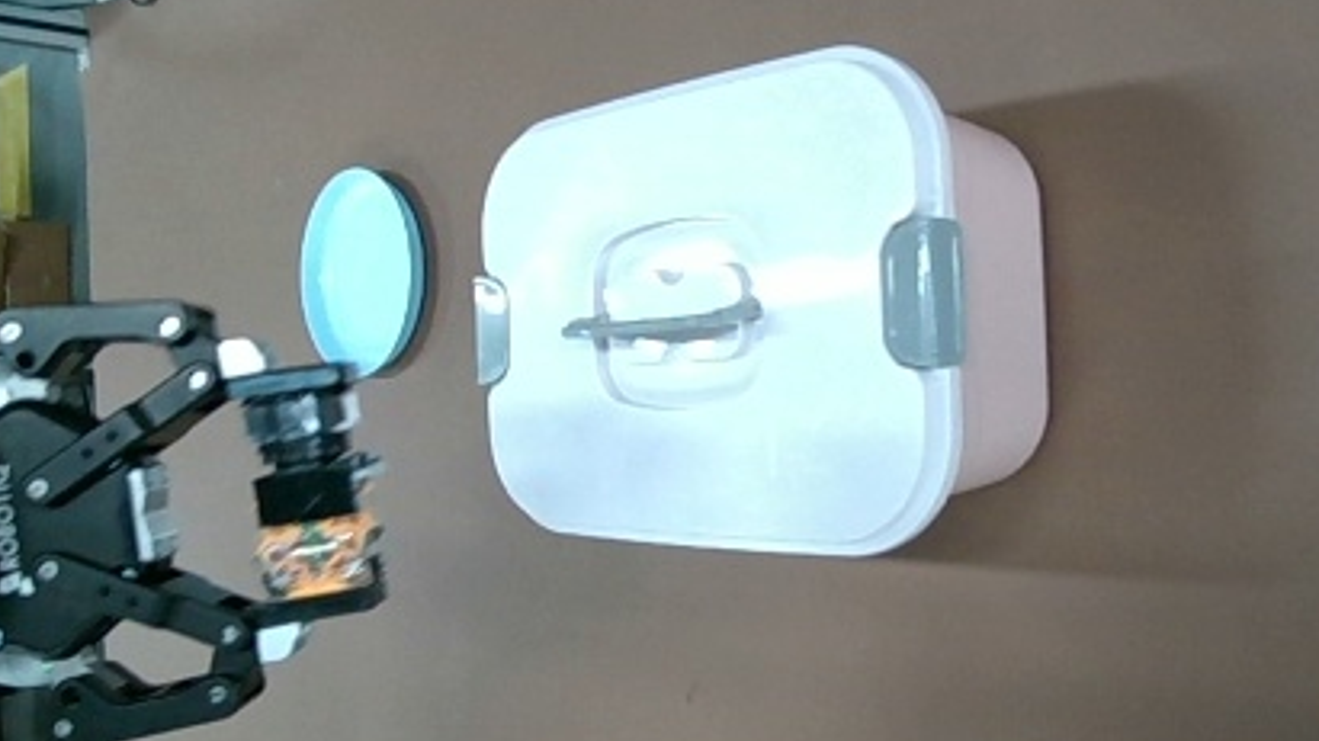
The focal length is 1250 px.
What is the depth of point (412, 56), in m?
1.067
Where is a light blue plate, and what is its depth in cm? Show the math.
Pixel: (361, 238)
Opposite edges: (364, 168), (364, 373)
Apparent size = 373 - 168 = 205 px
Actual size: about 18.1 cm
Distance = focal length * actual size / apparent size = 1250 * 18.1 / 205 = 110.4 cm
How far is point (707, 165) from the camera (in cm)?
62.4
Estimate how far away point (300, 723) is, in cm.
122.0
